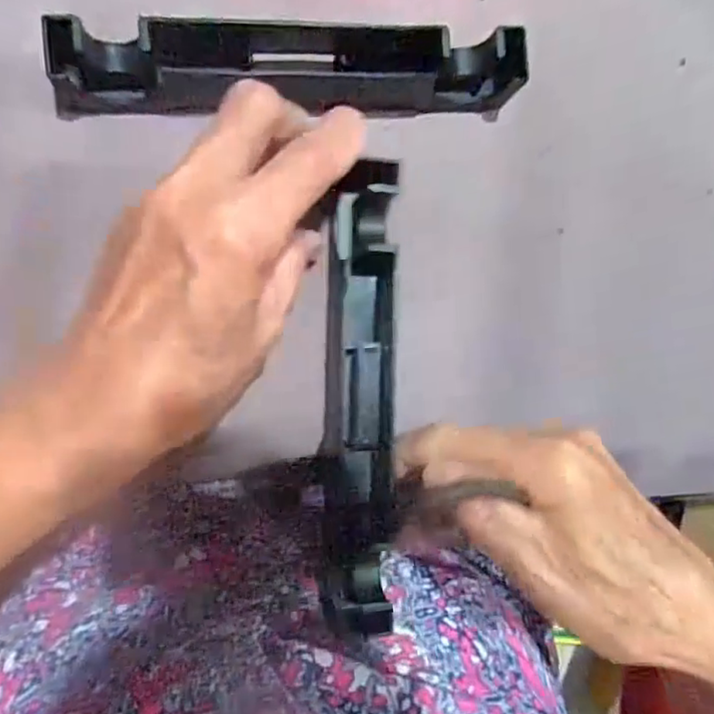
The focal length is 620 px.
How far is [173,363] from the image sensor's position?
190 millimetres

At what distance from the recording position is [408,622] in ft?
0.93

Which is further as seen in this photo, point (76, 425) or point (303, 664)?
point (303, 664)

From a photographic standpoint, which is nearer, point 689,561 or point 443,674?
point 689,561

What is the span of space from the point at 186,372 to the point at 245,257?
0.04m

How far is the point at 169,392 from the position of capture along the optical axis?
0.19 meters

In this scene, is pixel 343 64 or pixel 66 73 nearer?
pixel 66 73

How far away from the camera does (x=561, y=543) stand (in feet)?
0.69

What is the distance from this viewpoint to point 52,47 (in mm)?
237

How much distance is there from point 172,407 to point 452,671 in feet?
0.57

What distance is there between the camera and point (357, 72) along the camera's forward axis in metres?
0.28

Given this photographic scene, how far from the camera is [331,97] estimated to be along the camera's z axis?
0.28m

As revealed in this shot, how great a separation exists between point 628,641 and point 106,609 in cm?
22.5

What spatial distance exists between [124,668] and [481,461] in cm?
17.8

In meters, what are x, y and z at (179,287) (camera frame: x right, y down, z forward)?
(-0.054, -0.021, 0.187)

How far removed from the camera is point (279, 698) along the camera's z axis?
0.724 feet

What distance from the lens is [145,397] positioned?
18.9 cm

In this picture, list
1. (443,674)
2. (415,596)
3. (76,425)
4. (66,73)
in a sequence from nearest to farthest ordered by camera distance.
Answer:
(76,425), (66,73), (443,674), (415,596)

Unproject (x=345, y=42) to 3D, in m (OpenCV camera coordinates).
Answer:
(-0.005, -0.137, 0.276)

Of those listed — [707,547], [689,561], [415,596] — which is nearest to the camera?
[689,561]

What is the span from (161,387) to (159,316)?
22 mm

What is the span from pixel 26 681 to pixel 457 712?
19.4 centimetres

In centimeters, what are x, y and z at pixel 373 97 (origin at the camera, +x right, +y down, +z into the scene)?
(0.7, -11.7, 28.5)
